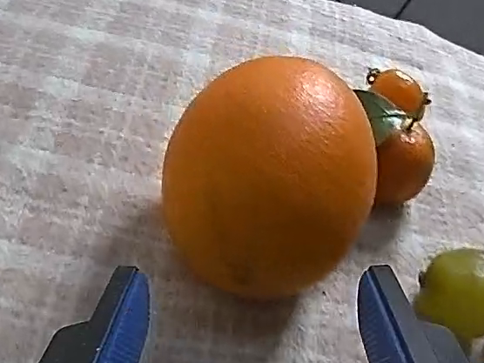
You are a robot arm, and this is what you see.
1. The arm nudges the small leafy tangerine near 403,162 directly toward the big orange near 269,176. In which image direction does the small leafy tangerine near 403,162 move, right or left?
Left
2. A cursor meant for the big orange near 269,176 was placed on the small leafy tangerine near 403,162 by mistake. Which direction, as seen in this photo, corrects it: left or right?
Left
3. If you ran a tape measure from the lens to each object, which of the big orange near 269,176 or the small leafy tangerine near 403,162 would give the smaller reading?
The big orange
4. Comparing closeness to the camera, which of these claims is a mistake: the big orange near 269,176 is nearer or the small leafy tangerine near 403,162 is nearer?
The small leafy tangerine is nearer
